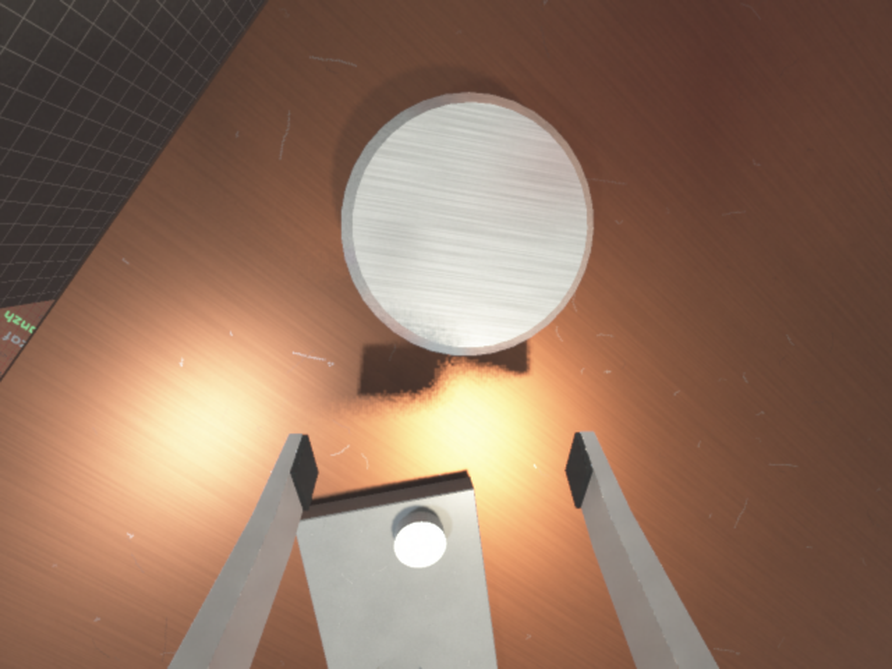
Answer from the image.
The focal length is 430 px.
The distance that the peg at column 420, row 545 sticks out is 0.3 in.
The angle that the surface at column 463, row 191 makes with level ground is 0°.
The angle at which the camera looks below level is 76°.
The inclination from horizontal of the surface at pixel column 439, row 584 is 0°.
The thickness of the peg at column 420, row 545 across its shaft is 0.9 in.
